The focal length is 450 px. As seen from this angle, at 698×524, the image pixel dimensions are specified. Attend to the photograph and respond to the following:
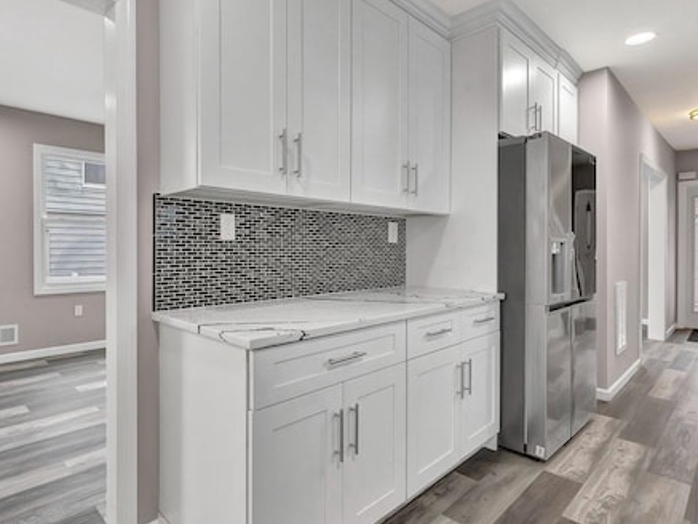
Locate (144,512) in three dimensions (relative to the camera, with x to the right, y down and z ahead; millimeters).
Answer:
(-819, 996, 1717)

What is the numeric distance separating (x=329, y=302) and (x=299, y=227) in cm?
47

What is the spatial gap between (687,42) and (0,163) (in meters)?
5.81

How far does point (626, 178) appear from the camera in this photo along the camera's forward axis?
420 centimetres

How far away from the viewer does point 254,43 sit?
1.71m

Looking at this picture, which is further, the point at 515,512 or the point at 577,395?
the point at 577,395

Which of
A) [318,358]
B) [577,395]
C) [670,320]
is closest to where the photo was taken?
[318,358]

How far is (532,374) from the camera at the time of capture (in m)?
2.57

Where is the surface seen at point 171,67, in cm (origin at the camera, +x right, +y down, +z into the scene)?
(-68, -74, 167)

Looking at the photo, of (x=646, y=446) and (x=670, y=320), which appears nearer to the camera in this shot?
(x=646, y=446)

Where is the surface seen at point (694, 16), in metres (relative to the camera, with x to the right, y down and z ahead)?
(2.10, -1.50, 2.91)

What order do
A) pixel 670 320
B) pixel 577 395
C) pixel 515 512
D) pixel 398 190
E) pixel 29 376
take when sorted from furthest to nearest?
pixel 670 320 > pixel 29 376 > pixel 577 395 > pixel 398 190 > pixel 515 512

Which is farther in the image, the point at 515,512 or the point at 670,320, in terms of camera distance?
the point at 670,320

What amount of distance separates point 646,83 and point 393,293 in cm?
318

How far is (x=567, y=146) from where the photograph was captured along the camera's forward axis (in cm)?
270

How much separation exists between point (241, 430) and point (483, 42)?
2.55 meters

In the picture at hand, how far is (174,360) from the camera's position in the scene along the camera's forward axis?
1640 millimetres

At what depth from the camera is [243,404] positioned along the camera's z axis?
51.5 inches

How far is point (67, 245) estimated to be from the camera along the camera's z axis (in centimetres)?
460

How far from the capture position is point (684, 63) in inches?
142

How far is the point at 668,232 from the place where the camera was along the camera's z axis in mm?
6250

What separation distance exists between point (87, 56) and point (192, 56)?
7.53ft

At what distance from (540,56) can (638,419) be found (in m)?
2.60
